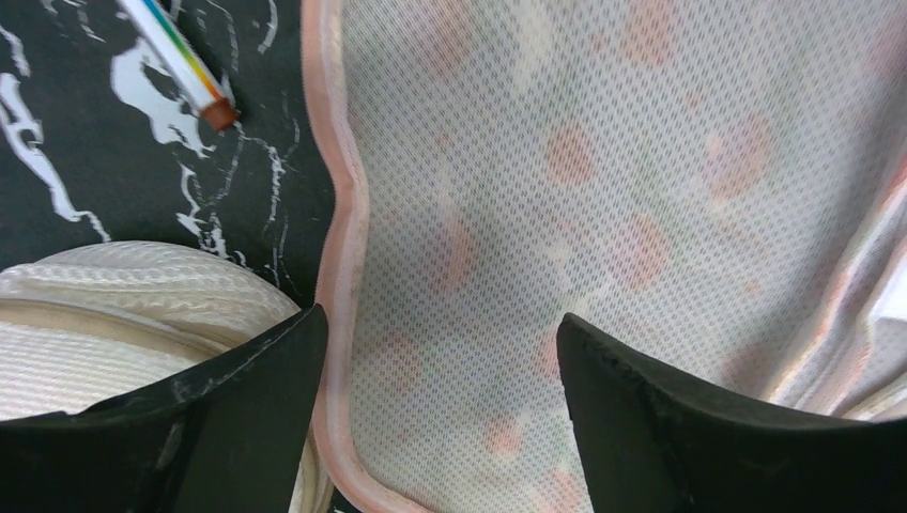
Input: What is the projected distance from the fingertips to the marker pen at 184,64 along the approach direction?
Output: 2.1 in or so.
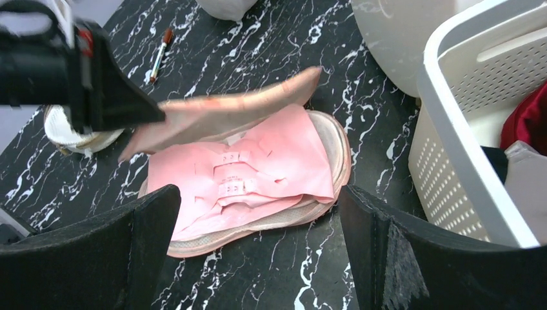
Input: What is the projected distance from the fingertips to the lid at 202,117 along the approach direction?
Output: 7.5 in or so.
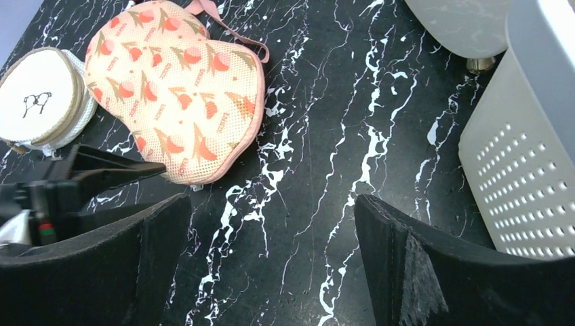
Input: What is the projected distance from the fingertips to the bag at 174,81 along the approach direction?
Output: 8.9 in or so.
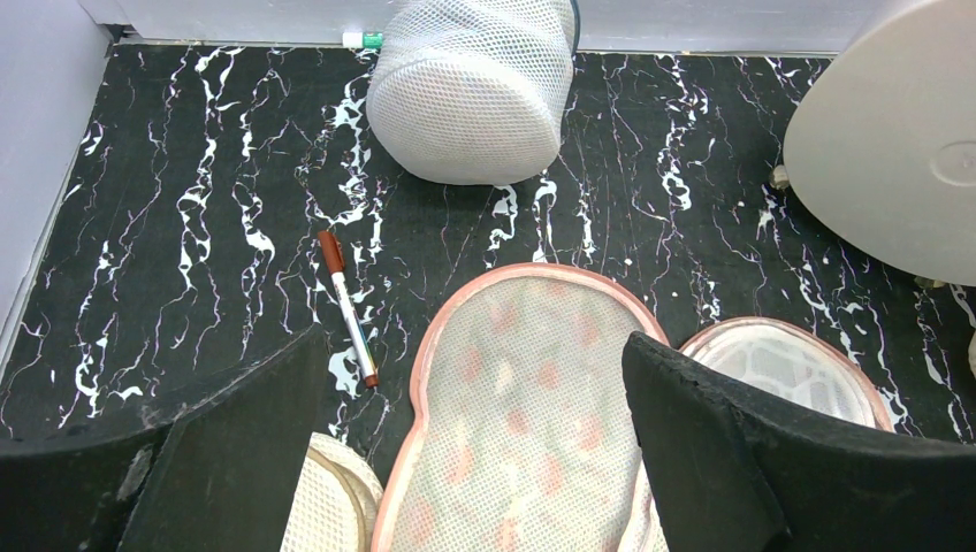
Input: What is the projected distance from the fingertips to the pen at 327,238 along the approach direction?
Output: 8.5 in or so.
